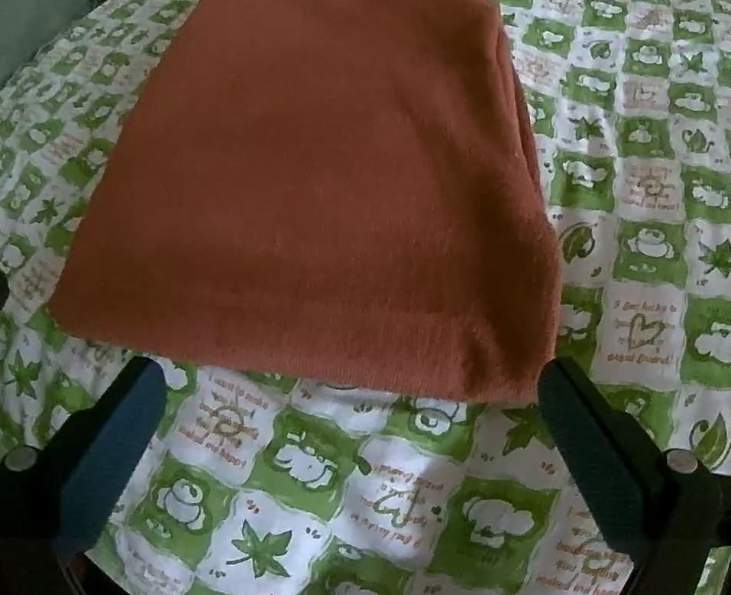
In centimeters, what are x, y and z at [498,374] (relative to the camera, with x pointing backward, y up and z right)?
(-17.1, -3.0, 5.0)

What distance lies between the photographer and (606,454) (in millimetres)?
81

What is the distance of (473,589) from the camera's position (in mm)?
151

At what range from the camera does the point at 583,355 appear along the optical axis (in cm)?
19.2

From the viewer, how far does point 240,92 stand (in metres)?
0.23

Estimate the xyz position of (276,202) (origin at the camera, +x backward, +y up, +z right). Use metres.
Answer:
(-0.205, 0.042, -0.040)

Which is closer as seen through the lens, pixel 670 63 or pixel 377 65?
pixel 377 65

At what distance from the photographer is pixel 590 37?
0.30 meters

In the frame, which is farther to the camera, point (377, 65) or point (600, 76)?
point (600, 76)

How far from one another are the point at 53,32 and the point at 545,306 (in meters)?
0.58

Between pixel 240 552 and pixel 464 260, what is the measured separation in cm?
15.5

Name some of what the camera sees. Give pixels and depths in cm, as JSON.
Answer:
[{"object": "rust-brown cloth", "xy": [325, 198], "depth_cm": 20.5}]

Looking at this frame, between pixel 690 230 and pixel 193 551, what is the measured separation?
28.3 centimetres

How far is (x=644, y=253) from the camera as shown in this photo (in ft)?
0.67

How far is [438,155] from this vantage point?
210 millimetres

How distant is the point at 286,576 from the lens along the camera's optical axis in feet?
0.56

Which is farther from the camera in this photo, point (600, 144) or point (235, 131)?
point (600, 144)

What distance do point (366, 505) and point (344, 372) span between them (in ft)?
0.18
